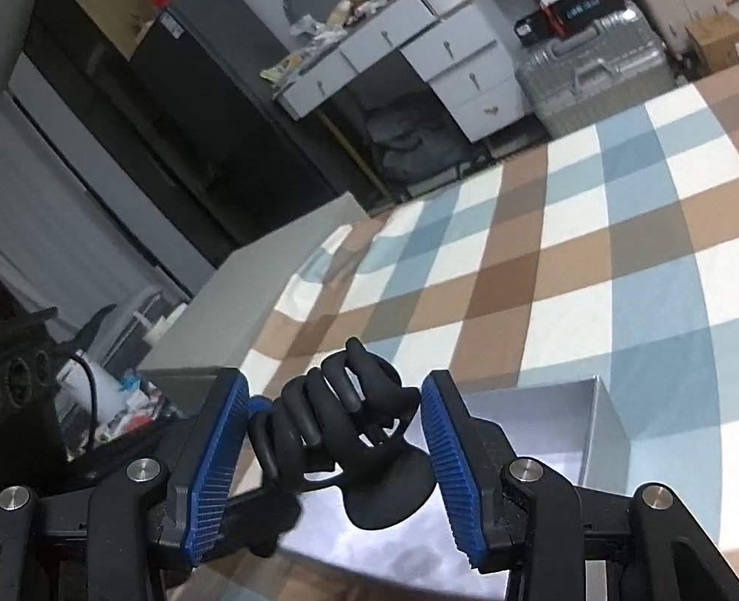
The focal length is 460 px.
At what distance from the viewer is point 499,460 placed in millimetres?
84

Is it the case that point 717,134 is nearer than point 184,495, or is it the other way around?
point 184,495

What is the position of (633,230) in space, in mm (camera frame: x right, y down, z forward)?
(198, -48, 301)

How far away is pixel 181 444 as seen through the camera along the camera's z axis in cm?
8.4

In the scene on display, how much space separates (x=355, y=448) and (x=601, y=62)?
1.380m

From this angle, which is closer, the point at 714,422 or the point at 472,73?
the point at 714,422

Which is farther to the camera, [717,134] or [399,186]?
[399,186]

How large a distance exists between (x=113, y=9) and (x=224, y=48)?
2.944 feet

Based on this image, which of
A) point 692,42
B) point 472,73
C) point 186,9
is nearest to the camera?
point 692,42

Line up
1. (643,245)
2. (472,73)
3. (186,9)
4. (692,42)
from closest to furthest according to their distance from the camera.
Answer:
(643,245), (692,42), (472,73), (186,9)

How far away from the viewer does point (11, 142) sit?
254.0cm

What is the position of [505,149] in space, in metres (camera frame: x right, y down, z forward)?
(0.546, -0.583, 1.688)

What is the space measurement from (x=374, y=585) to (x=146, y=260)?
3505 millimetres

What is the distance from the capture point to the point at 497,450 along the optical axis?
8.7cm

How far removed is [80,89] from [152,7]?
0.708 metres

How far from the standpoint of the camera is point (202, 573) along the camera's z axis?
32.0 cm

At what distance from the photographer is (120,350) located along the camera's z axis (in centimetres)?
158.0

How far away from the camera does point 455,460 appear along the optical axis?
0.087m

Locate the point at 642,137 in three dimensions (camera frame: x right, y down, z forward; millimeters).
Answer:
(266, -149, 365)

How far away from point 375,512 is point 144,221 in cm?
325.0

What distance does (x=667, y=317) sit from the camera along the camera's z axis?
231 millimetres

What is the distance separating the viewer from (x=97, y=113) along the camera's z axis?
92.12 inches

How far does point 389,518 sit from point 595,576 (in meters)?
0.086
